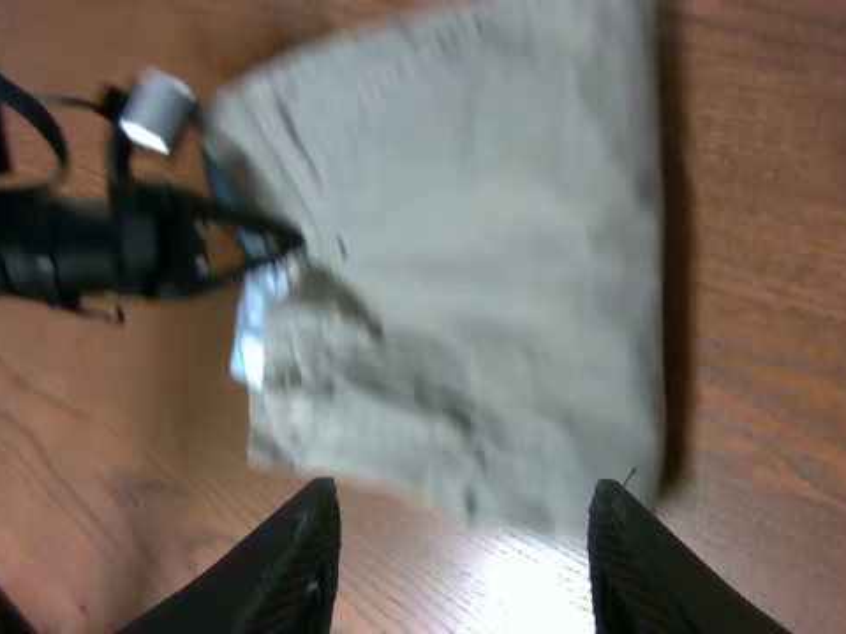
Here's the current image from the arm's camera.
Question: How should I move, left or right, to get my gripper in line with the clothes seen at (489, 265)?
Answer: Right.

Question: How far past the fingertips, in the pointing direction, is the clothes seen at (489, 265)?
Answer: 23.5 cm.

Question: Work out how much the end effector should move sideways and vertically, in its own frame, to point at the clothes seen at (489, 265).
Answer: 1.2 cm right, 3.8 cm down.

